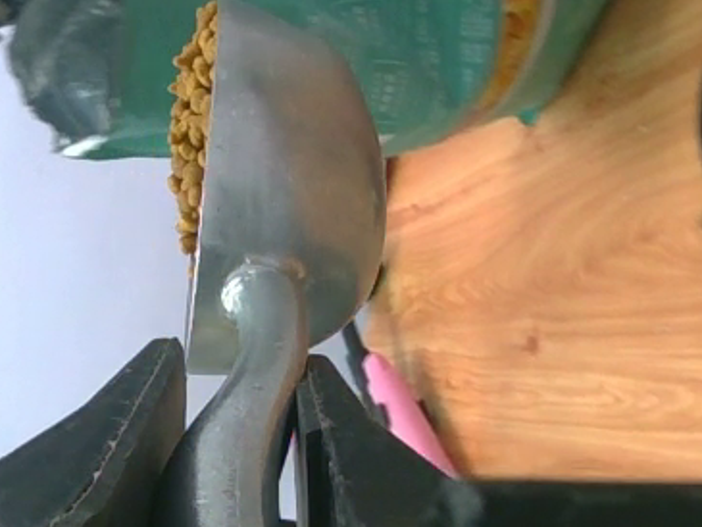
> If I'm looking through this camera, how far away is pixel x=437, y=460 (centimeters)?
About 63.5 centimeters
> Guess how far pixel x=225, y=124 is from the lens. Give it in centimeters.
About 15.9 centimeters
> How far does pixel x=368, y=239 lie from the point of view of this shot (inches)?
About 6.7 inches
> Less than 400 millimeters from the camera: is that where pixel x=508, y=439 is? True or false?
False
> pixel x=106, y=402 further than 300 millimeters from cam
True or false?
False
